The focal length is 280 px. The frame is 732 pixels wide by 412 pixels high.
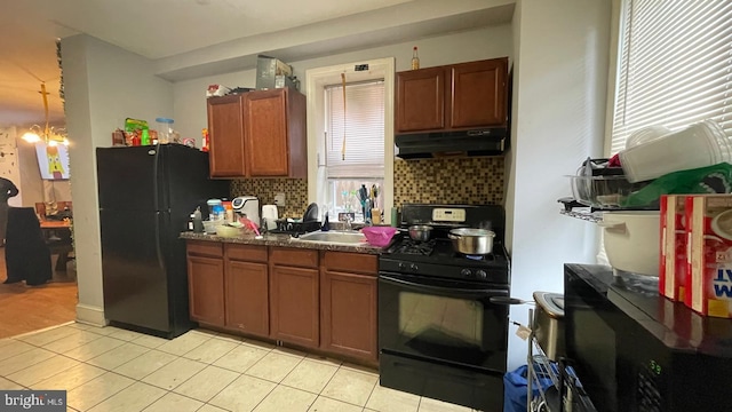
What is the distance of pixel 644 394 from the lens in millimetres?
524

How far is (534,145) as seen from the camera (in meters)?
1.59

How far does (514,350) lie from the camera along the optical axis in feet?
5.63

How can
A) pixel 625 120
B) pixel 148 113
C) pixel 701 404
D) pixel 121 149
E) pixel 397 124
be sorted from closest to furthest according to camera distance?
pixel 701 404 < pixel 625 120 < pixel 397 124 < pixel 121 149 < pixel 148 113

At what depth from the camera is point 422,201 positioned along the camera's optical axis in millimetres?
2412

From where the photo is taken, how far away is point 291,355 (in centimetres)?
222

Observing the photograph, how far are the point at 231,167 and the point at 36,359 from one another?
203cm

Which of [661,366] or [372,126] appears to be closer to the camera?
[661,366]

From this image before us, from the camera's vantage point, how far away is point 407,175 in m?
2.44

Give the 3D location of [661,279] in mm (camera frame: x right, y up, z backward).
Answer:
(690, -172, -661)

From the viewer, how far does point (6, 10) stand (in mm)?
2131

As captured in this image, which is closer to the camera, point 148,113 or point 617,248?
point 617,248

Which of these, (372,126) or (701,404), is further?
(372,126)

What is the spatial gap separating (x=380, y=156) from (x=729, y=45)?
6.58 ft

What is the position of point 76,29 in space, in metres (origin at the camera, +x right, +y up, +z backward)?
(-2.48, 1.51, -2.43)

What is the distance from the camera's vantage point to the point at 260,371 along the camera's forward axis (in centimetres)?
203

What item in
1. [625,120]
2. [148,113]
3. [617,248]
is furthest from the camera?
[148,113]

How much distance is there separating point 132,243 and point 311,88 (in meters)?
2.13

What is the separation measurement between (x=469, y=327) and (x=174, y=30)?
10.7ft

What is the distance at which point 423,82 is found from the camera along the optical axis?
2021 millimetres

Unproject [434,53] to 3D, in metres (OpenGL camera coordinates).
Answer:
(0.55, 1.24, -2.30)

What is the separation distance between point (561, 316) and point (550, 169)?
33.3 inches

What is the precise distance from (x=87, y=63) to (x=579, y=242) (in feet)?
13.3
